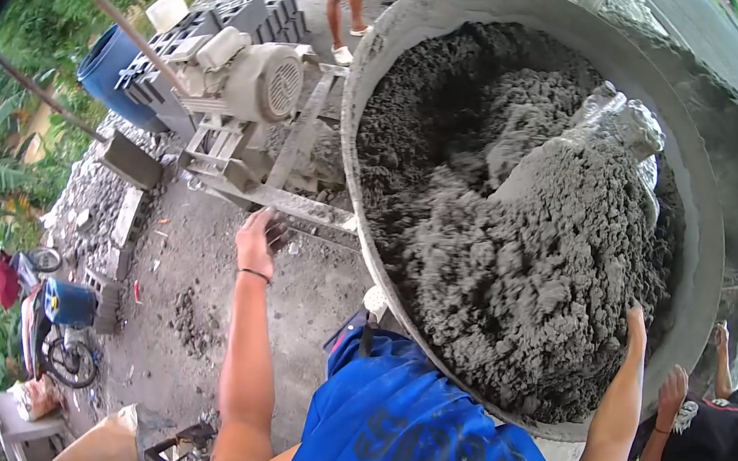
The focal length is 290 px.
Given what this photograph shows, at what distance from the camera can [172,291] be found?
152.7cm

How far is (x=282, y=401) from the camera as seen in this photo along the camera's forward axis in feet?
4.43

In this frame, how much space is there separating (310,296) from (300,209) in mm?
639

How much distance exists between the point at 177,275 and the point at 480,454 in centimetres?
191.7

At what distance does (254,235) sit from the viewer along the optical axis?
43.2 centimetres

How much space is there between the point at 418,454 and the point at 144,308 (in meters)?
2.07

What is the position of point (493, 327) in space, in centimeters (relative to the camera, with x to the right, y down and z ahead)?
(19.1, 14.7, 39.7)

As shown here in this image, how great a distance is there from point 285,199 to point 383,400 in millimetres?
859

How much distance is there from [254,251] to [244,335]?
0.425 feet

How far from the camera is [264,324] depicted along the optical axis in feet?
1.36

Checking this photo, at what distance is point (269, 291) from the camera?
59.20 inches

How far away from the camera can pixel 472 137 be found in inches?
29.08

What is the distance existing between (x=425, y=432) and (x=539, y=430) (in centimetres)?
34.2

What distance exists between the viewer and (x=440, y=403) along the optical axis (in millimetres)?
273

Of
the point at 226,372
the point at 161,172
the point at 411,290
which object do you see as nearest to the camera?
the point at 226,372

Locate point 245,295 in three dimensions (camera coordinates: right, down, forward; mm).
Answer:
(-187, 96, 400)

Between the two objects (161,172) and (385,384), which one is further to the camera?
(161,172)

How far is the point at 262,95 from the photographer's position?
0.70 metres

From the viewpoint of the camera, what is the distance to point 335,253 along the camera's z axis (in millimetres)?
1512

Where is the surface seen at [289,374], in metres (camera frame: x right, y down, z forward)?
(-0.427, 0.759, 1.359)

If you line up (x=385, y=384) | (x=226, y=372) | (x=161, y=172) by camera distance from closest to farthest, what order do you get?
(x=385, y=384) → (x=226, y=372) → (x=161, y=172)
